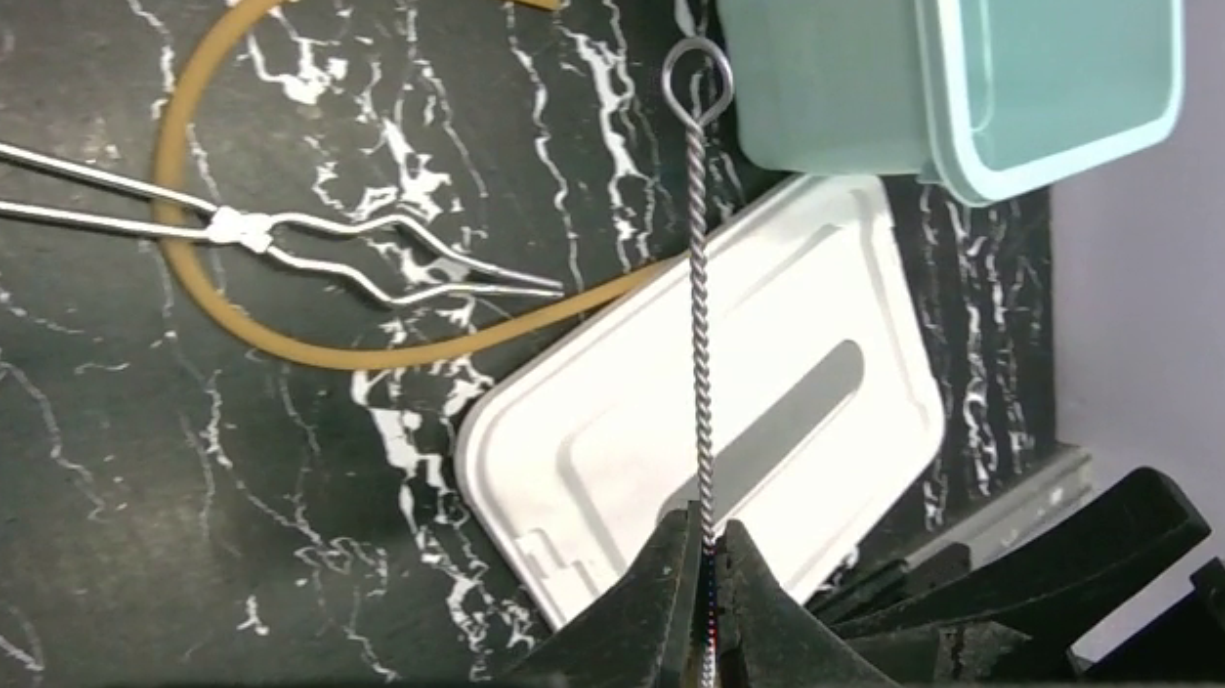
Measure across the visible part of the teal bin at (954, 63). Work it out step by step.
Actual size ≈ 23.2 cm
Opposite edges: (735, 75), (1182, 75)
Apparent size = 1182 − 735 = 447 px
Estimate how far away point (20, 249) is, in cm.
25.2
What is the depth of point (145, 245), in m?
0.272
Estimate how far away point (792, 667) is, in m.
0.078
